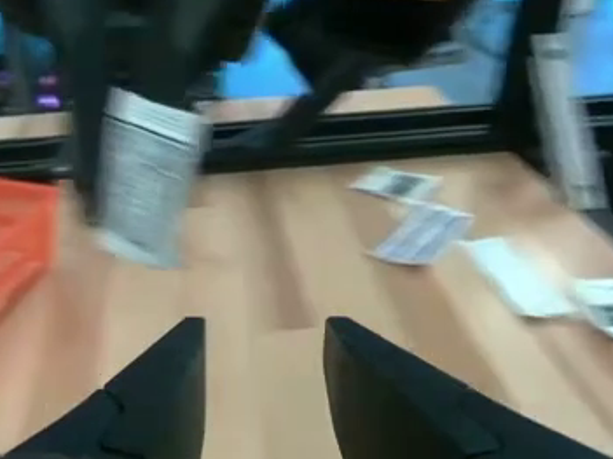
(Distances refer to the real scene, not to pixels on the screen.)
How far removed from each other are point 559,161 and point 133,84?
1.543ft

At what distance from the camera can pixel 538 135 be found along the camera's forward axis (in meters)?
0.575

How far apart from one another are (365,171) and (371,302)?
19.0 cm

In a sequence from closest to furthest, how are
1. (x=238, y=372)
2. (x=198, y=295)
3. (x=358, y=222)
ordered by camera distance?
(x=238, y=372) → (x=198, y=295) → (x=358, y=222)

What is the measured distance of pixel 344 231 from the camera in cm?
46.3

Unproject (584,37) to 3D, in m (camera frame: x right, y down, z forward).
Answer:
(1.646, -1.155, 3.729)

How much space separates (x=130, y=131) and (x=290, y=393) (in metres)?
0.231

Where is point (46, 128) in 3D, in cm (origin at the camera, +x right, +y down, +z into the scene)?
(-29.8, -11.7, 61.5)

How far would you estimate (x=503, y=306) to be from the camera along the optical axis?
39.3 cm

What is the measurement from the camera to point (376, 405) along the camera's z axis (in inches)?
3.23

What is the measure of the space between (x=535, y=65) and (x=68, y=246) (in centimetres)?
43.1

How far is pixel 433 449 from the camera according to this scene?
6.7cm

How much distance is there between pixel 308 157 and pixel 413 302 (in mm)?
212

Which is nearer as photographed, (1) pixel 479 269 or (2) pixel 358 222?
(1) pixel 479 269

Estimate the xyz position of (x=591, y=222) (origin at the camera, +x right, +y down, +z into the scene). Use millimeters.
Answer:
(221, -5, 485)

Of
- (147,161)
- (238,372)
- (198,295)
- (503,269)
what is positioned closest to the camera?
(147,161)

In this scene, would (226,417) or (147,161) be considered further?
(226,417)

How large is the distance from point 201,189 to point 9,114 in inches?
81.05

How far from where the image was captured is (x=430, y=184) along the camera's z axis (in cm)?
52.8

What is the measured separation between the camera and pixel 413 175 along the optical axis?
1.769 feet

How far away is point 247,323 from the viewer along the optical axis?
1.197ft

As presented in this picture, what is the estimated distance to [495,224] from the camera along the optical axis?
477mm
